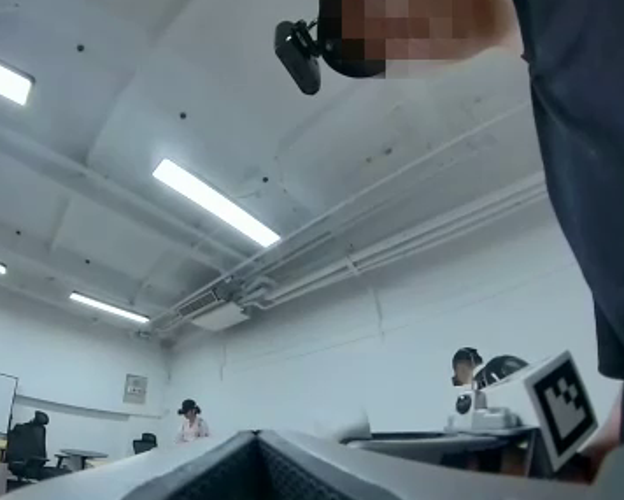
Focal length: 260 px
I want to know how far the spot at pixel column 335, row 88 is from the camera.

2406 millimeters

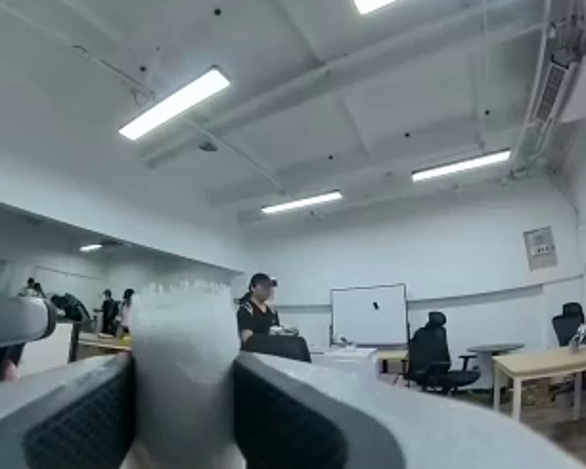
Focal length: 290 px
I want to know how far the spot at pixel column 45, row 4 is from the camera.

1529 millimeters

